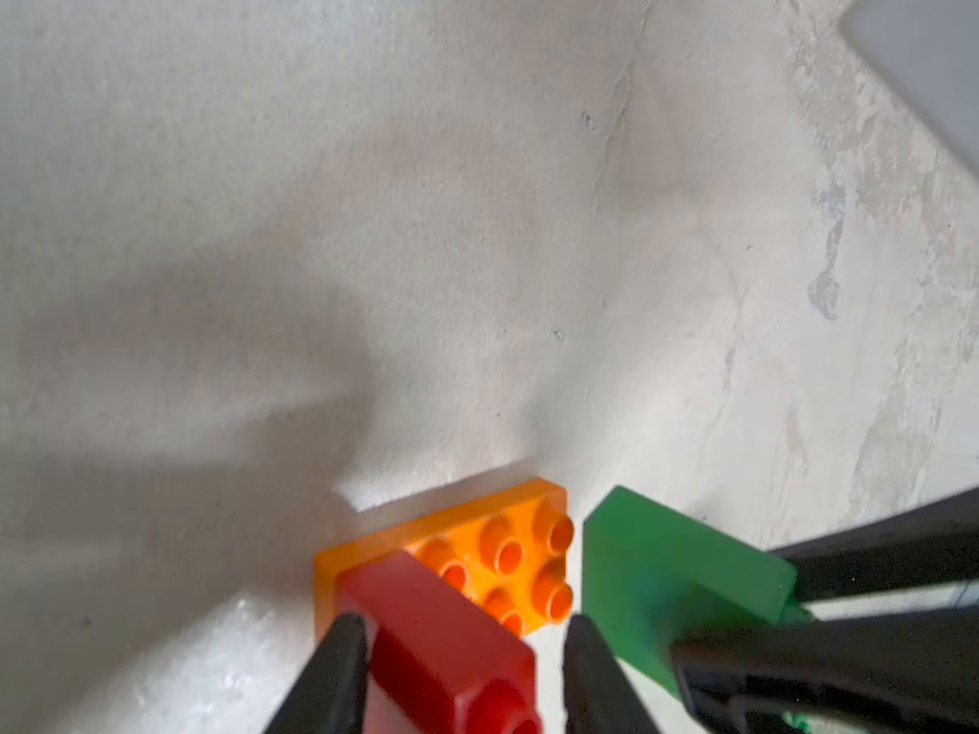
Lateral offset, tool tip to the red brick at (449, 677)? 0.3 cm to the left
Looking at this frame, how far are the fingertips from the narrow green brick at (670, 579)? 4.4 cm
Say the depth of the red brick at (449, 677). 8.1 cm
